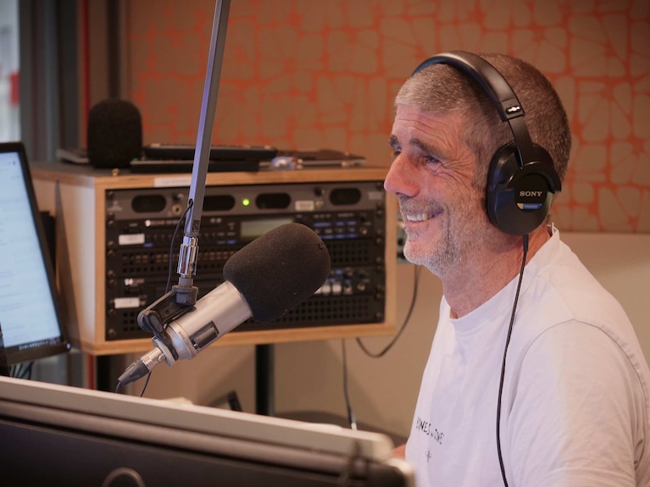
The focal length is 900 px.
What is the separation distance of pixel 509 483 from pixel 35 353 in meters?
0.98

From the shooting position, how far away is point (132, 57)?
271 centimetres

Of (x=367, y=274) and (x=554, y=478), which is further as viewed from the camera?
(x=367, y=274)

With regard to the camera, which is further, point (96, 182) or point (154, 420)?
point (96, 182)

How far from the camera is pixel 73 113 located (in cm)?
264

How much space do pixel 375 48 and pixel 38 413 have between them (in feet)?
6.75

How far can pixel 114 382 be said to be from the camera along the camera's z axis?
2.10 metres

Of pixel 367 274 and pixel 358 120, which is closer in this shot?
pixel 367 274

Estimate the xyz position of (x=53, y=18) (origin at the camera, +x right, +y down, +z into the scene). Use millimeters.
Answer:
(-779, -648, 2577)

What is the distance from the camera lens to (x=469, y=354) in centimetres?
133

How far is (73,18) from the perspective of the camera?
8.54 ft

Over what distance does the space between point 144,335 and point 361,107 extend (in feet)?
3.62

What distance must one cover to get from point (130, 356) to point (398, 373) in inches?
30.2

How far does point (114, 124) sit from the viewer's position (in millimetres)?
1879

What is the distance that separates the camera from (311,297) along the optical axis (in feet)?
6.26

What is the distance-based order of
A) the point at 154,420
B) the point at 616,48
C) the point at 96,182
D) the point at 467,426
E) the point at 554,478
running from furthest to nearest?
1. the point at 616,48
2. the point at 96,182
3. the point at 467,426
4. the point at 554,478
5. the point at 154,420

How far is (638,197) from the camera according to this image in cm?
251

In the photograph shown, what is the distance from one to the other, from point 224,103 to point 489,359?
162cm

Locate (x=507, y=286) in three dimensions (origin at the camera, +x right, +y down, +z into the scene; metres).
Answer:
(0.26, 0.06, 1.30)

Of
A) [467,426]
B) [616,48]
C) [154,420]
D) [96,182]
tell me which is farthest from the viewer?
[616,48]

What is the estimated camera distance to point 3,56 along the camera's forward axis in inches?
101

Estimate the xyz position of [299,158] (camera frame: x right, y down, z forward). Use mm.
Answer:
(-56, -187, 1978)

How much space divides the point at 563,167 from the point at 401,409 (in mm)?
1426
